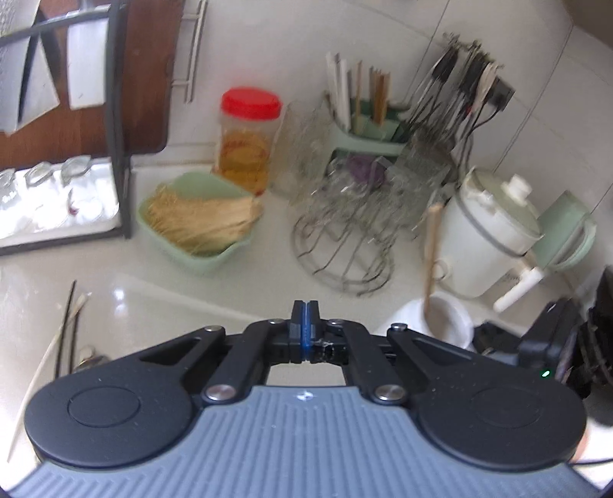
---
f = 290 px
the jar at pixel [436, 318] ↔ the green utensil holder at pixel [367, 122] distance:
0.359 metres
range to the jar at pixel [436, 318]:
0.269 metres
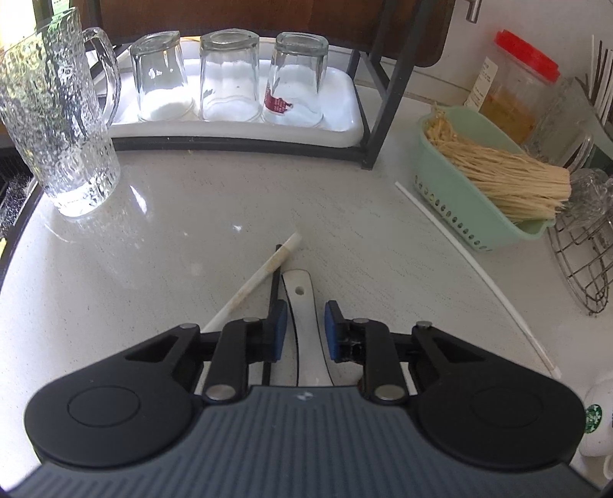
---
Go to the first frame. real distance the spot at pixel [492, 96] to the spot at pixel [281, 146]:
0.632 metres
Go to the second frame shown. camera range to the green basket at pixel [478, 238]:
0.202 metres
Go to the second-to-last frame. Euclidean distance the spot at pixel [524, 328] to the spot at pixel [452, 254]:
0.273 metres
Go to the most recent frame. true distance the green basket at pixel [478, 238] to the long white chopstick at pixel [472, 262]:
0.025 metres
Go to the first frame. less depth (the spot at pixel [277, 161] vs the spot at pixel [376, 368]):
the spot at pixel [376, 368]
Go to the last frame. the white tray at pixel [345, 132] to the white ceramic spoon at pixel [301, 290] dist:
0.143 metres
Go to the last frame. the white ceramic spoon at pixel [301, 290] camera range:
0.184 metres
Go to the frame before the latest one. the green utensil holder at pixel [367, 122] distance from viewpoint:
0.477 metres
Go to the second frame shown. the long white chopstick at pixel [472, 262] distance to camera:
0.215 metres
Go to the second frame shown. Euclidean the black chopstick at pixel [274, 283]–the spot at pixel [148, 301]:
0.084 metres
